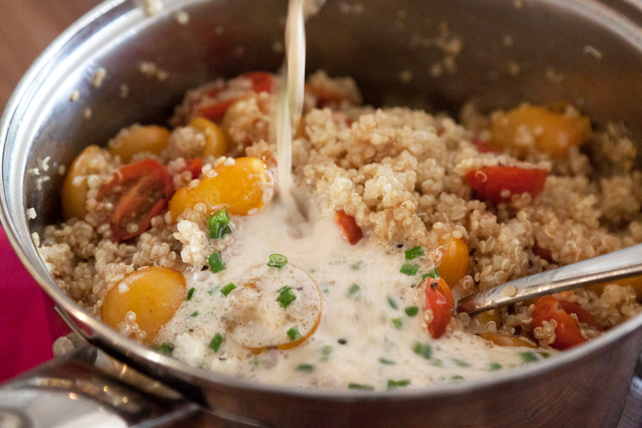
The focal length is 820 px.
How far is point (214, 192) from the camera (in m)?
0.240
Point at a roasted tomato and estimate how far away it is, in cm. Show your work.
Pixel: (506, 181)
Endpoints: (468, 182), (546, 181)
Span in pixels = √((546 − 468)² + (182 − 181)²) = 78 px
True span ≈ 2.4 cm
Distance from the camera = focal length × true span ÷ span in pixels = 820 × 2.4 ÷ 78 = 25.2 cm
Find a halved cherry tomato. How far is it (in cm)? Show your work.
Pixel: (136, 197)
Endpoints: (112, 235), (158, 163)
Span in pixels = √((158 − 112)² + (235 − 163)²) = 85 px
True span ≈ 2.7 cm
Distance from the camera = focal length × true span ÷ span in pixels = 820 × 2.7 ÷ 85 = 26.0 cm
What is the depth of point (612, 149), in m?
0.277
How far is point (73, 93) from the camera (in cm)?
25.5
